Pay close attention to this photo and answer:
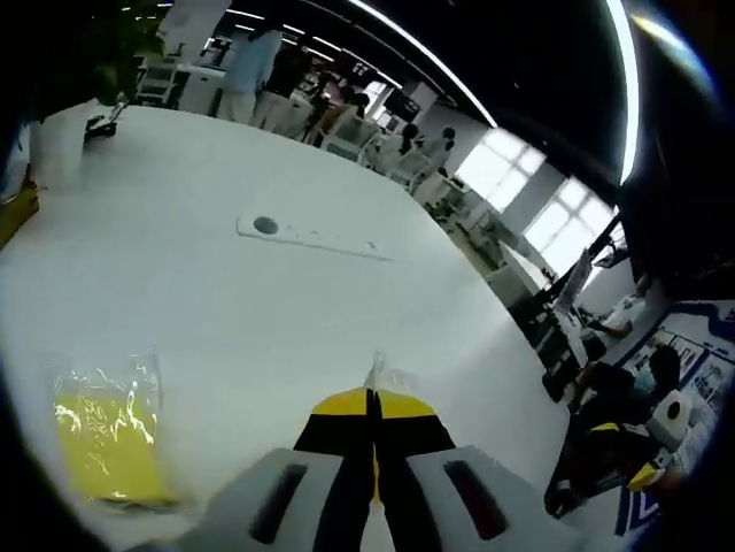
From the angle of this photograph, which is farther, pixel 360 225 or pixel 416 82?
pixel 416 82

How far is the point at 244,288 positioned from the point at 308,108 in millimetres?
2968

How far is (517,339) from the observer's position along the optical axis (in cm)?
57.9

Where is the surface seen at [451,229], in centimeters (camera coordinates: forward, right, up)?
(448.6, 155.0, 90.0)

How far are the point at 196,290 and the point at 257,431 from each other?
152 millimetres

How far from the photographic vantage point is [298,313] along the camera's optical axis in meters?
0.266

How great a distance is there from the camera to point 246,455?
130mm

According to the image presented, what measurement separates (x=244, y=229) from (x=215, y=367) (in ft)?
0.677

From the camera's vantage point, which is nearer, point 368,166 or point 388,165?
point 388,165

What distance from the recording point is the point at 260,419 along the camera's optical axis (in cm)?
16.1

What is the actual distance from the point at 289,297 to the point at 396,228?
0.422 m

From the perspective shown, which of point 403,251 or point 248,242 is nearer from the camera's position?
point 248,242

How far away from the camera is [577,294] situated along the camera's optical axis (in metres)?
0.739

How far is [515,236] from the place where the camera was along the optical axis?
4.127 metres

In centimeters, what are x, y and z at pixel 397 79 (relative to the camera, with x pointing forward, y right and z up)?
(507.8, 71.9, 538.6)

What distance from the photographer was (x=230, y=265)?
0.254 metres

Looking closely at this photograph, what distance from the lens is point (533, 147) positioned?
383.3 cm

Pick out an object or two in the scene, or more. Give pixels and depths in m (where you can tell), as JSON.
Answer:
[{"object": "clear plastic bag", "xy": [377, 375]}, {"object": "bagged yellow block", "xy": [103, 443]}, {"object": "round grommet", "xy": [267, 225], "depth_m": 0.344}]
